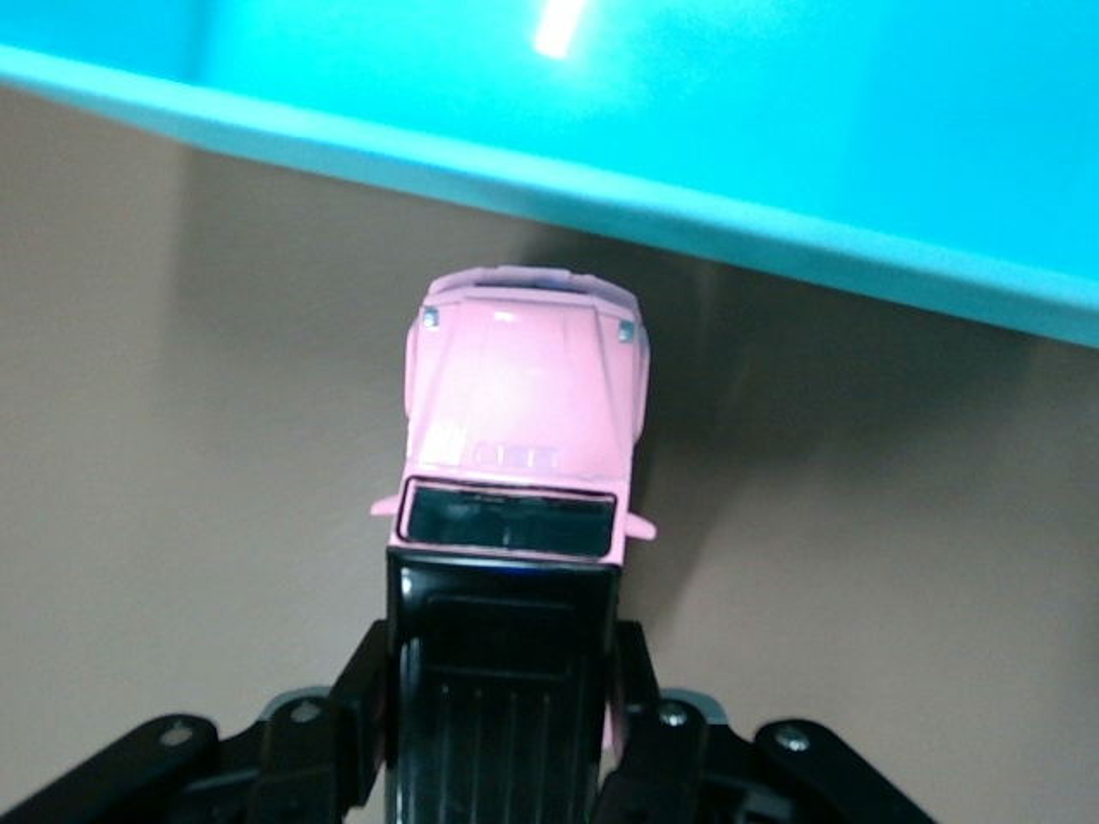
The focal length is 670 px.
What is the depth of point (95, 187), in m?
0.195
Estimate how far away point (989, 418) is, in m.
0.183
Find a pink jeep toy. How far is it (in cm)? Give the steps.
Pixel: (528, 359)
Edges: (510, 556), (532, 268)
Size in the image = √((532 - 510)² + (556 - 268)²) = 289 px
Actual size ≈ 6.5 cm
Depth = focal length × actual size / size in the image = 670 × 6.5 / 289 = 15.1 cm
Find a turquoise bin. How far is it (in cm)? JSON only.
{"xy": [895, 150], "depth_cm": 17.6}
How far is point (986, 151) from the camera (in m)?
0.174
